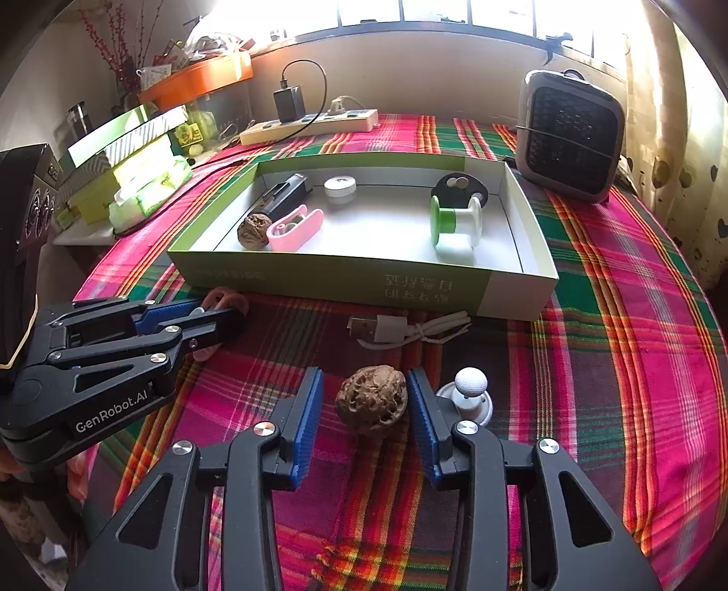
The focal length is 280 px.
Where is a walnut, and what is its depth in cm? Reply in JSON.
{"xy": [370, 403], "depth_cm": 10.0}
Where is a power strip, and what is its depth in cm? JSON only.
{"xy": [362, 120], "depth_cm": 36.8}
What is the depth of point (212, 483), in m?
0.062
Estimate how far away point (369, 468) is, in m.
0.103
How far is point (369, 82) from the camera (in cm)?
46.2
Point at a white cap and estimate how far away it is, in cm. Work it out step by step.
Position in the image: (340, 189)
Edge pixels: (324, 189), (356, 189)
Size in the image = 356 - 324 = 32 px
Physical size ≈ 2.6 cm
Distance from the camera = focal length · physical size / size in the image = 280 · 2.6 / 32 = 22.8 cm
